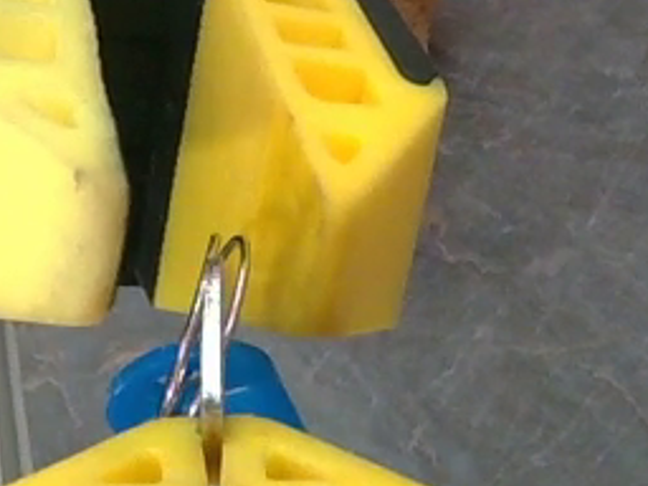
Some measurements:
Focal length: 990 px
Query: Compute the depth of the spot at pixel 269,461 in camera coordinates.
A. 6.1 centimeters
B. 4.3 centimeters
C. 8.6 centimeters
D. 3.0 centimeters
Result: C.
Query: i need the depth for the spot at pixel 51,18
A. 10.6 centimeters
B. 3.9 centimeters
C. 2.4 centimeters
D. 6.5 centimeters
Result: A.
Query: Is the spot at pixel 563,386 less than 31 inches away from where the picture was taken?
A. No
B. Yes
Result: B.
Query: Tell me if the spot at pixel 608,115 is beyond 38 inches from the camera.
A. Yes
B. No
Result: B.
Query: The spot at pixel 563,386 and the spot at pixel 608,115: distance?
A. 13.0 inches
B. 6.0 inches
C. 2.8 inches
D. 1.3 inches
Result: B.
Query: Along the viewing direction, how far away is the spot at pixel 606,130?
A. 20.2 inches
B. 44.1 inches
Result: A.
